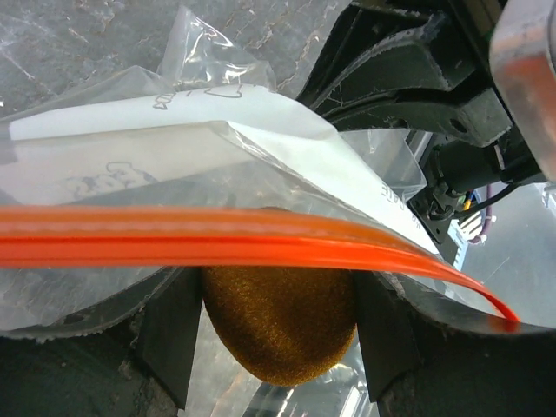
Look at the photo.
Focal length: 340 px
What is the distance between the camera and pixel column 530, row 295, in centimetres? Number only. 48.1
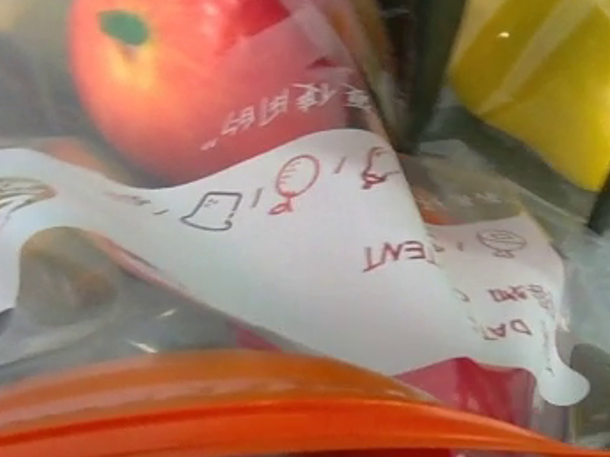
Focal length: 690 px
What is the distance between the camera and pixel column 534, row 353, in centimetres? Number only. 10.6
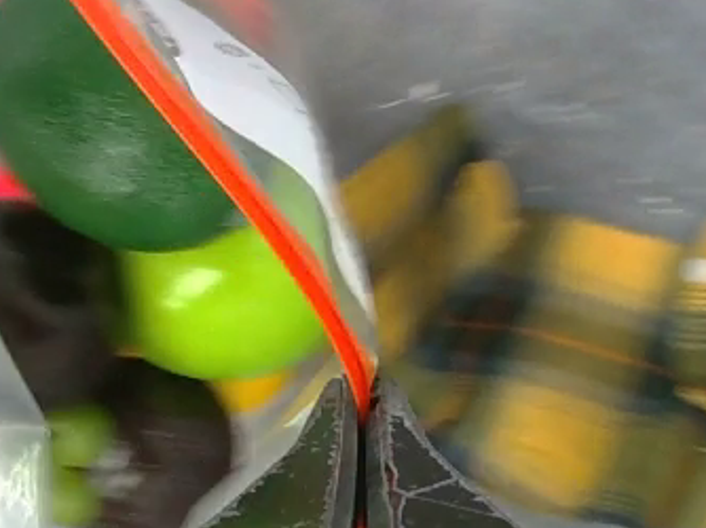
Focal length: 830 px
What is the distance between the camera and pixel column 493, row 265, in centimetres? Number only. 32.6
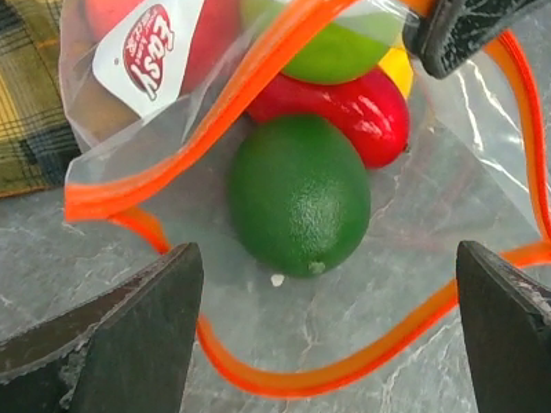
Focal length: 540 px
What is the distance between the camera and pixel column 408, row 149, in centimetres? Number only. 34.3
